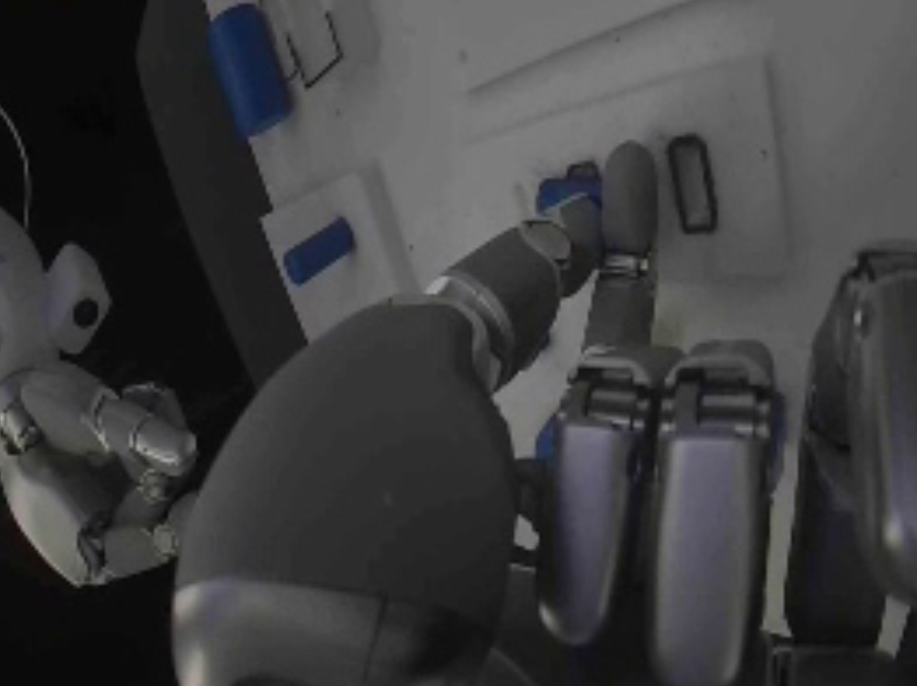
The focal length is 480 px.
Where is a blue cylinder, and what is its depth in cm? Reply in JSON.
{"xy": [243, 50], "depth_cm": 22.6}
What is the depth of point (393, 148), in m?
0.21
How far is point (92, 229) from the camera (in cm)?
80.5
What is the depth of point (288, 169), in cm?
28.5
